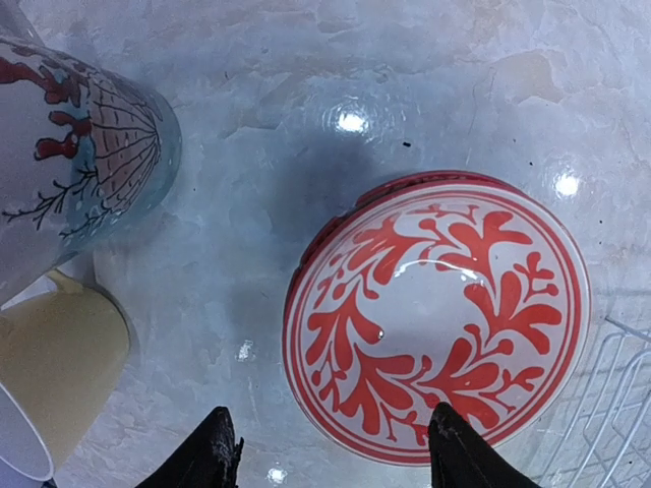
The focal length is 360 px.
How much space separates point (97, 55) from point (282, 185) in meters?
0.14

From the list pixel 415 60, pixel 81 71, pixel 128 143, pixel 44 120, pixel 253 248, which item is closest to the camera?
pixel 44 120

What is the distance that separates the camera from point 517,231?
108 millimetres

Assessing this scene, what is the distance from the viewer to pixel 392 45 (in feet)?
0.50

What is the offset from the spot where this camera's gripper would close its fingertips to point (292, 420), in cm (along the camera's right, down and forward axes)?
(-2.3, 6.1, 11.6)

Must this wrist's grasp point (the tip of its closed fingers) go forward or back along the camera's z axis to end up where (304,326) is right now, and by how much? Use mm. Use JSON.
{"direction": "forward", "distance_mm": 23}

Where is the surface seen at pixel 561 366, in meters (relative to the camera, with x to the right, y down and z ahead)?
(0.093, 0.048, 0.115)

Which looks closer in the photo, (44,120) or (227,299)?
(44,120)

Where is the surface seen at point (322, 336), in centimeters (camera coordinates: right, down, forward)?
(-0.1, 3.1, 12.0)

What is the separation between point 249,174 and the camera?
0.561 feet

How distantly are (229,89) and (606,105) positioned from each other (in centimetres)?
20.7

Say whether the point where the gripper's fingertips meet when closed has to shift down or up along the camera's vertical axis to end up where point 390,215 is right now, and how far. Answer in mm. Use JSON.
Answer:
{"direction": "up", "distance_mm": 60}

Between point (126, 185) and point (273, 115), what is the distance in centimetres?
7.7

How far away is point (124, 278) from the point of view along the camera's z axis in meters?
0.19

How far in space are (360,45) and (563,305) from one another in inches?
5.62

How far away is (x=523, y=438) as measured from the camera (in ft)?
0.69

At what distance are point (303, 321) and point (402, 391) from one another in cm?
4.8

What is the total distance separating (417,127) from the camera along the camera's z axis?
0.16 m

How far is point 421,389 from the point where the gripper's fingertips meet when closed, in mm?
47

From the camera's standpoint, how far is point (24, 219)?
0.07 metres

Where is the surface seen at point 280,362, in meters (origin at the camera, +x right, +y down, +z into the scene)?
(-0.027, 0.068, 0.198)

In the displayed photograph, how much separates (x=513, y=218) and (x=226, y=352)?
167 mm

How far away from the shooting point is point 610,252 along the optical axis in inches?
6.78

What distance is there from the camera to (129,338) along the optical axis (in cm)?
20.0

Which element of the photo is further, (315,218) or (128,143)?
(315,218)

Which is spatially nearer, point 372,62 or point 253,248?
point 372,62

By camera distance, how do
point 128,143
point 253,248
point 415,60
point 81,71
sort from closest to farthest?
point 81,71
point 128,143
point 415,60
point 253,248
